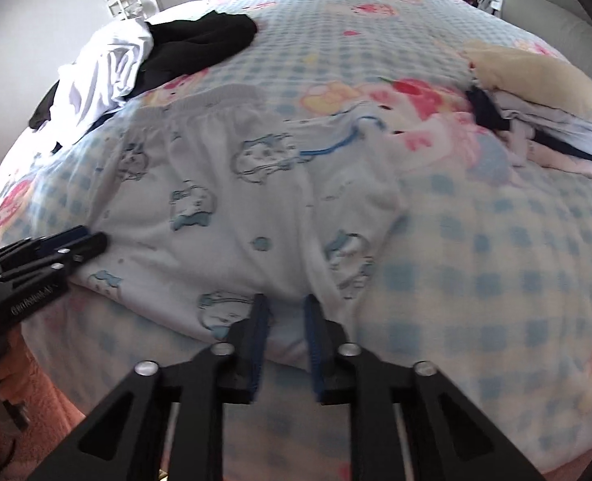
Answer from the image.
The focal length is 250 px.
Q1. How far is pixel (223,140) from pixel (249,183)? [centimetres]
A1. Roughly 3.7 centimetres

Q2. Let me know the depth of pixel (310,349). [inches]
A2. Roughly 3.3 inches

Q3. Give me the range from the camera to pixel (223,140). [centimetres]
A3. Roughly 13.8 centimetres

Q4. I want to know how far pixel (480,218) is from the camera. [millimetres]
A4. Roughly 117 millimetres

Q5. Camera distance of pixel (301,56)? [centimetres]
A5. Roughly 27.7 centimetres

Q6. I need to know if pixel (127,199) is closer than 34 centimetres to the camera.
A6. Yes

